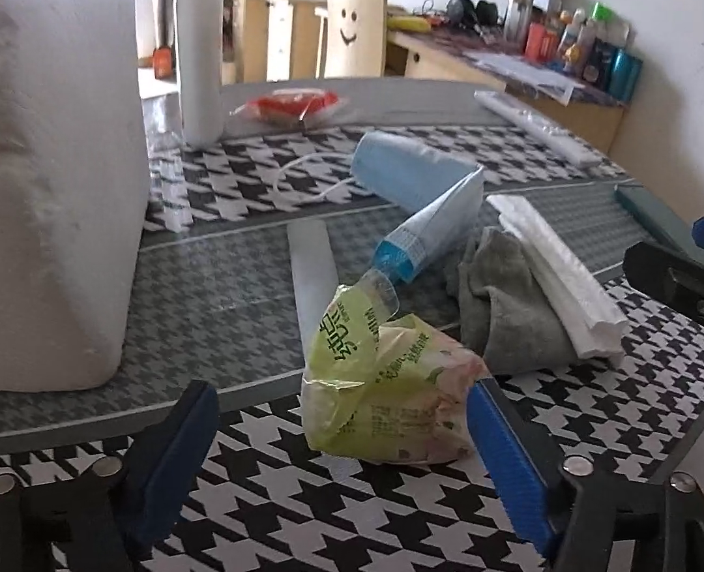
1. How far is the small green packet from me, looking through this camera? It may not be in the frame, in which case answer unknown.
5.3 in.
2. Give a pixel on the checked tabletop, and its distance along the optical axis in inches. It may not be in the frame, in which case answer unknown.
(274, 554), 4.5 in
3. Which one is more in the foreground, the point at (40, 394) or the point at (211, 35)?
The point at (40, 394) sits closer.
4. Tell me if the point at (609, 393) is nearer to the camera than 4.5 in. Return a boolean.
False
